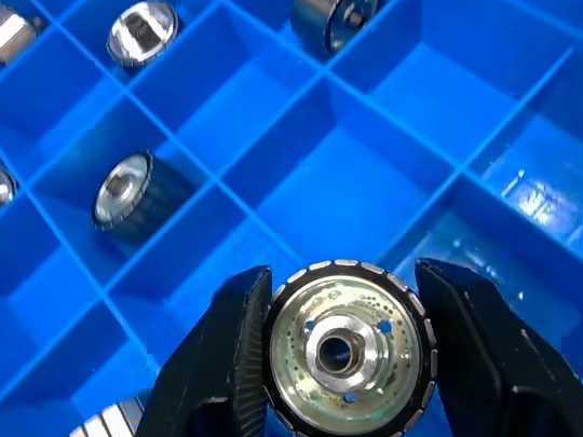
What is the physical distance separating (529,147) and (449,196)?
0.045 metres

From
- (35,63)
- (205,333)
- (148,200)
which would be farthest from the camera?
(35,63)

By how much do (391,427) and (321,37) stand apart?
14.0 centimetres

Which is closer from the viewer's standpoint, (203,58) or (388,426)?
(388,426)

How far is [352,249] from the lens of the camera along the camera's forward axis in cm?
15.8

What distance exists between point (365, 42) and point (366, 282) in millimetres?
97

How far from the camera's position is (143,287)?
0.499 feet

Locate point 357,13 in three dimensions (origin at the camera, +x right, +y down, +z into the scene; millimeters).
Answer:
(26, -81, 166)

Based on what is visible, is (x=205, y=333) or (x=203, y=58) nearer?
(x=205, y=333)

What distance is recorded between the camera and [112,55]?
0.193m

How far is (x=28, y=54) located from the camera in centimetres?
18.5

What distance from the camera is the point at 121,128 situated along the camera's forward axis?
0.557ft

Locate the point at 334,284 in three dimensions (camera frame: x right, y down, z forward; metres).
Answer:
(0.009, 0.015, 0.094)

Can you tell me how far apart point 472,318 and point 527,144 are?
10.6 cm

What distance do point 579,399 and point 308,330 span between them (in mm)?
49

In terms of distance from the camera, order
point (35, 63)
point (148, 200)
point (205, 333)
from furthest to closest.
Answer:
point (35, 63), point (148, 200), point (205, 333)

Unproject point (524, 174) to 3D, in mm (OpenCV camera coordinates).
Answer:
(84, -16, 149)

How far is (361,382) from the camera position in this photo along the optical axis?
0.083 m

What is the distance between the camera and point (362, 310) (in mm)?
88

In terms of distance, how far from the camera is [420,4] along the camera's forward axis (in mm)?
156

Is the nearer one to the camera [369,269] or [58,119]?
[369,269]

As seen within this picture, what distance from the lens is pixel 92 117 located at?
8.11 inches

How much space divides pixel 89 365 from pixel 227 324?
103mm
